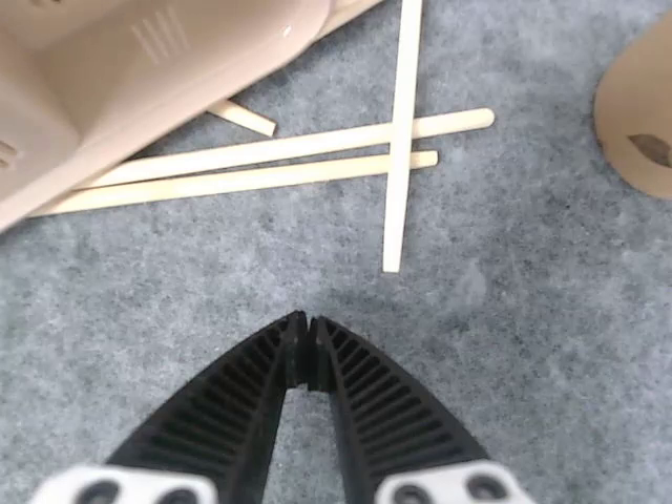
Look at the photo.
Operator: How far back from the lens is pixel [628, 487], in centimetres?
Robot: About 13.9 centimetres.
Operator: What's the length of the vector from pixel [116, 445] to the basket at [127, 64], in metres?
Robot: About 0.104 metres.
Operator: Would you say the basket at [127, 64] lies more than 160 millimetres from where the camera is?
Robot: No.
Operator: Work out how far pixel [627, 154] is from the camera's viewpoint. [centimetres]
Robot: About 13.8 centimetres.
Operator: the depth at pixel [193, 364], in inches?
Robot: About 5.3 inches.
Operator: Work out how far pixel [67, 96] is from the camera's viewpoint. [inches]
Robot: About 4.9 inches.
